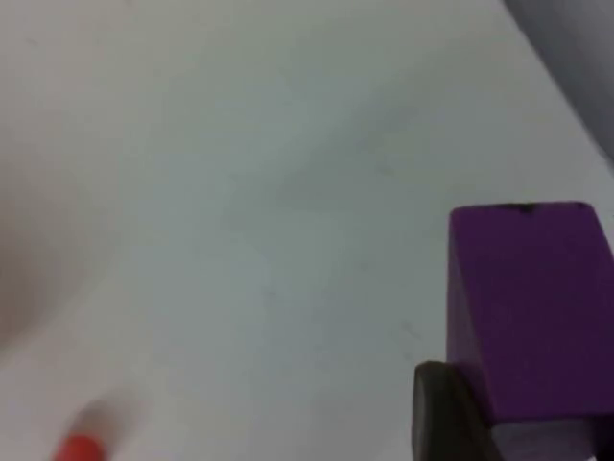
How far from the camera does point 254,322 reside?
360 millimetres

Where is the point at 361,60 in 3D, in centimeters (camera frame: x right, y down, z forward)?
(3.6, -12.2, 38.1)

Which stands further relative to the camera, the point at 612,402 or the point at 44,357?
the point at 44,357

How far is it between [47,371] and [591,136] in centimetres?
38.5

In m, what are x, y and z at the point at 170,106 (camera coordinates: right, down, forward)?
(-0.082, -0.086, 0.356)

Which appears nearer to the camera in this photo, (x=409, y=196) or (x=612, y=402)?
(x=612, y=402)

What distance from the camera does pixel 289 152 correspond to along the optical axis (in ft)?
1.211

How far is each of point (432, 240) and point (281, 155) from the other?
11.3cm

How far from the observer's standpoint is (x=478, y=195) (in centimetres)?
39.3

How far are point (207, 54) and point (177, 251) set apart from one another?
12.3 centimetres

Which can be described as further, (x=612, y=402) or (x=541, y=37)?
(x=541, y=37)

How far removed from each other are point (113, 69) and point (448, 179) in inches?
8.69

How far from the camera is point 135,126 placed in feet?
1.153

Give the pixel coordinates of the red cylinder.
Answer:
[82,449]

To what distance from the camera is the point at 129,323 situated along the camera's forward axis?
1.135 ft

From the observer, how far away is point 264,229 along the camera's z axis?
1.193 feet

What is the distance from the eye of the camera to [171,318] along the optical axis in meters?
0.350

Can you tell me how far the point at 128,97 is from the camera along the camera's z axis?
1.152 feet
